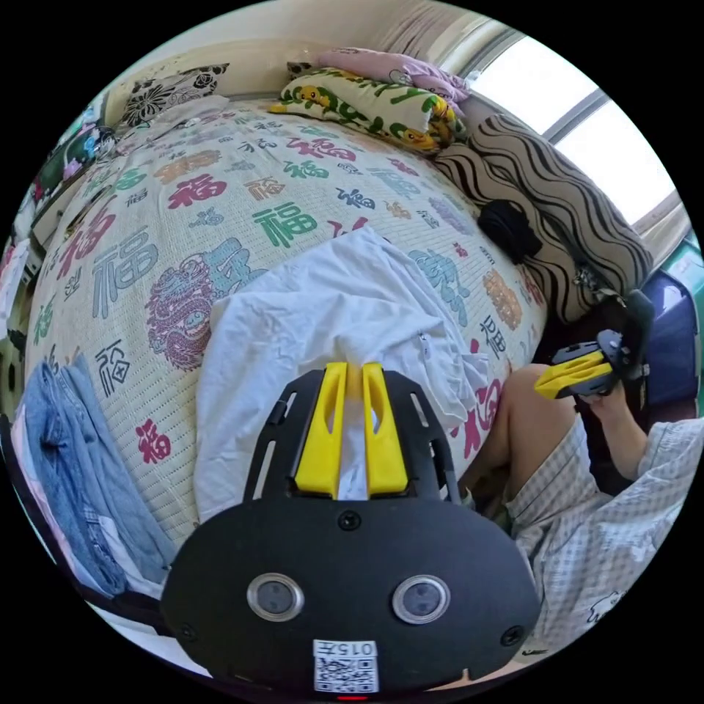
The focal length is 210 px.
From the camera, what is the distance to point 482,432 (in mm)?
427

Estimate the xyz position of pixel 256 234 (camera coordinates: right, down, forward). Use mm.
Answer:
(-201, -251, 344)

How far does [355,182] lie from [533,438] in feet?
2.860

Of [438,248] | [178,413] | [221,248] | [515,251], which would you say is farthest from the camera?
[515,251]

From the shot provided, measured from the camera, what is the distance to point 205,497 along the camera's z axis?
0.635ft

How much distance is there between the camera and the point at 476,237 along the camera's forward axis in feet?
2.261

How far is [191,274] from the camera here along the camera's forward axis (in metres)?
0.279

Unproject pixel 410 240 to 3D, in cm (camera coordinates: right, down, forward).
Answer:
(14.7, -31.5, 49.0)

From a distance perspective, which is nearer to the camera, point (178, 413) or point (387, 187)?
point (178, 413)

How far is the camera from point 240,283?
30.9 cm

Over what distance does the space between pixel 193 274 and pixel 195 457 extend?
0.302 meters

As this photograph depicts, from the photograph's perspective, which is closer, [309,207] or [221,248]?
[221,248]

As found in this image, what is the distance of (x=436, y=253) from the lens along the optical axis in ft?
1.699

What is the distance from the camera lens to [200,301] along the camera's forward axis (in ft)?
0.905

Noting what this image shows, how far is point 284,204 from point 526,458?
86.3 centimetres

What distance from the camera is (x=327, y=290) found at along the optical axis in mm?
355

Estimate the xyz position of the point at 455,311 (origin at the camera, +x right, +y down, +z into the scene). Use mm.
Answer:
(246, -117, 469)

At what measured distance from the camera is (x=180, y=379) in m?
0.238

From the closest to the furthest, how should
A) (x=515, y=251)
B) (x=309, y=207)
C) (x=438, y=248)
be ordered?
1. (x=309, y=207)
2. (x=438, y=248)
3. (x=515, y=251)

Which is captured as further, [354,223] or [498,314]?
[498,314]

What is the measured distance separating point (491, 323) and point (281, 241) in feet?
1.919

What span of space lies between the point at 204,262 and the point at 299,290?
19.5cm

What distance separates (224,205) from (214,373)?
39.9 cm
